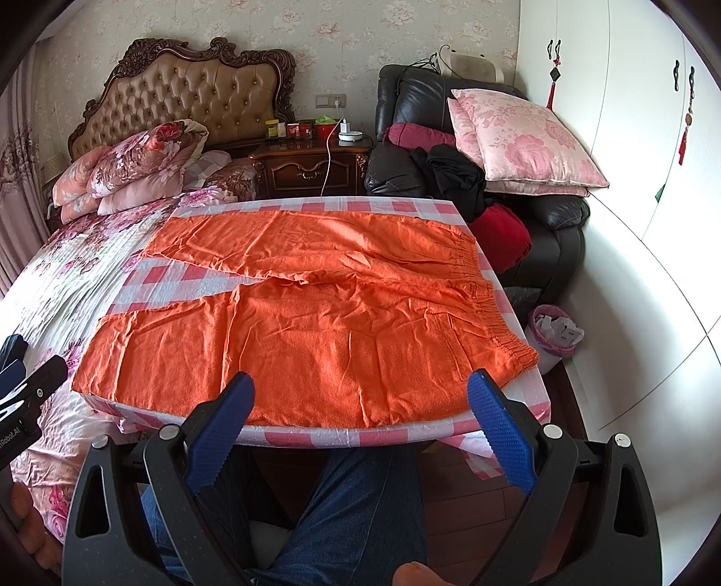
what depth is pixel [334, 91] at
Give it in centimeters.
Pixel [334, 91] has a depth from the camera of 125.2 cm.
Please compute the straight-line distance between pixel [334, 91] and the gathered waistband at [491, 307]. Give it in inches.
The straight-line distance between pixel [334, 91] and the gathered waistband at [491, 307] is 59.1 in.
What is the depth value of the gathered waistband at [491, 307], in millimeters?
The camera is separated from the gathered waistband at [491, 307] by 423 mm.
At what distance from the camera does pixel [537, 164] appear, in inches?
In this image, the depth of pixel [537, 164] is roughly 28.0 in.
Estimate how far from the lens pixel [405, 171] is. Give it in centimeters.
Seen from the camera, pixel [405, 171] lies at a depth of 84.7 cm.
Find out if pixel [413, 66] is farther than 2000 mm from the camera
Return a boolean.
false
